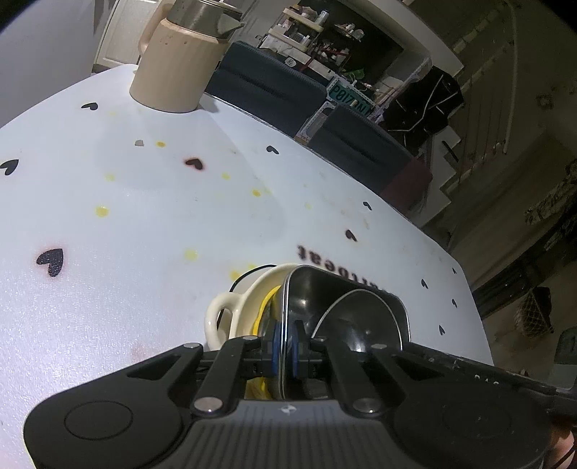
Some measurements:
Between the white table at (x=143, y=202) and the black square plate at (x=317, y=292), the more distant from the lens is the white table.
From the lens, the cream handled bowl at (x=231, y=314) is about 7.2 inches away.
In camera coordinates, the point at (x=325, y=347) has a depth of 3.7 inches.
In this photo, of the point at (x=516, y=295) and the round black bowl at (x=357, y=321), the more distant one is the point at (x=516, y=295).
